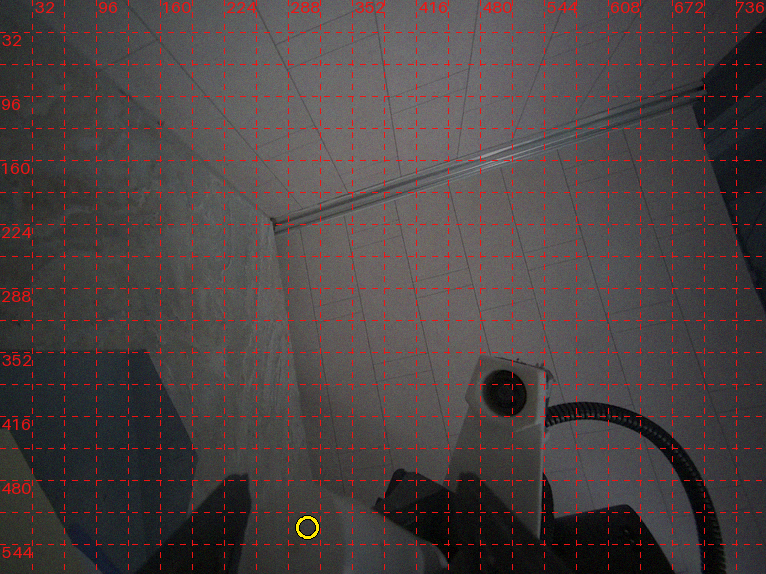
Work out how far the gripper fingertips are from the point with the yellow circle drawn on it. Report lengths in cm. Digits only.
3.4
